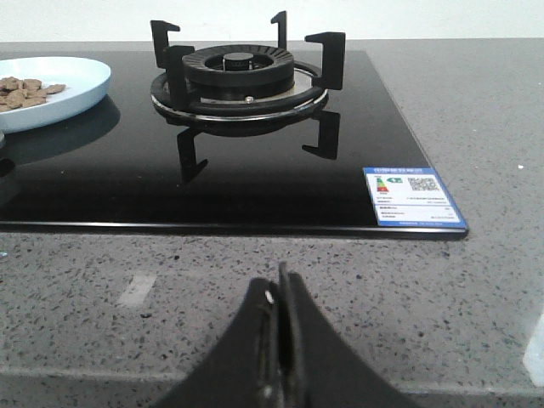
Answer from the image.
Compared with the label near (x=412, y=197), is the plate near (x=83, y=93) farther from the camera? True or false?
true

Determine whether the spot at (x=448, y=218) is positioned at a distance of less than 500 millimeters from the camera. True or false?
true

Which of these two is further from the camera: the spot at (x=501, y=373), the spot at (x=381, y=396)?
the spot at (x=501, y=373)

